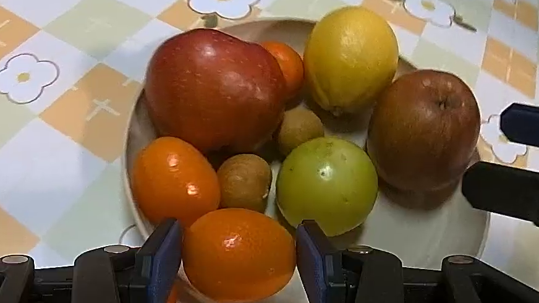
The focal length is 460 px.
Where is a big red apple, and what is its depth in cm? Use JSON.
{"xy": [212, 89], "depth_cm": 20.3}
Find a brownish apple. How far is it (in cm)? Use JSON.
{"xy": [423, 129], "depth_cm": 21.0}
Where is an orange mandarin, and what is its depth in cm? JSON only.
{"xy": [240, 262], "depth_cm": 14.1}
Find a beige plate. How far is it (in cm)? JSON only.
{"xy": [431, 247], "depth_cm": 22.1}
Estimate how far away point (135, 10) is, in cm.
31.4
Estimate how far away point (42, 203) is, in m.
0.215
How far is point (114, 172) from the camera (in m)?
0.233
